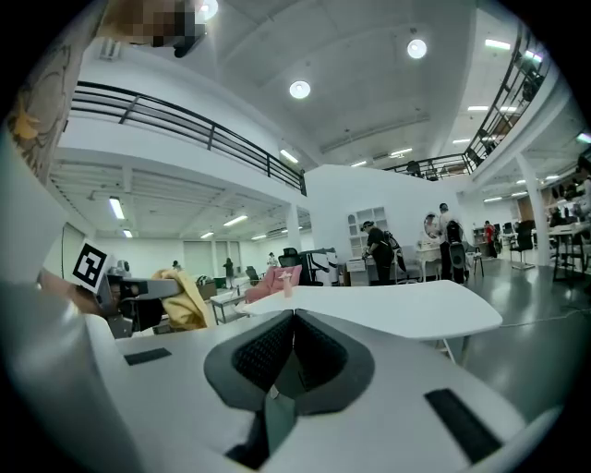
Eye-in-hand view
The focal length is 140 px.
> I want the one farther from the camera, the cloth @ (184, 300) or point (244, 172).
Point (244, 172)
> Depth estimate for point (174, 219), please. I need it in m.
3.673 m
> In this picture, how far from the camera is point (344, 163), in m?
7.457 m
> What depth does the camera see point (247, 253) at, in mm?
6374 mm
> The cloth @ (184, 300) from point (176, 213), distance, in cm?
464.9 cm
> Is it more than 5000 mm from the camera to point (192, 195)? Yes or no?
No
